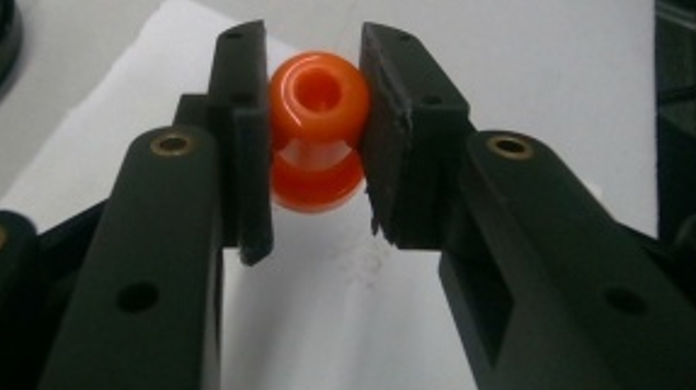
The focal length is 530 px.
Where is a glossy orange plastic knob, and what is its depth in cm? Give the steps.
Position in the image: (316, 85)
Edge pixels: (318, 54), (318, 211)
Apparent size = 211 - 54 = 157 px
True size ≈ 3.0 cm
Depth = focal length * true size / apparent size = 530 * 3.0 / 157 = 10.1 cm
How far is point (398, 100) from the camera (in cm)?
8.1
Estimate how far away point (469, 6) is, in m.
0.190
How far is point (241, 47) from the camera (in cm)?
9.3
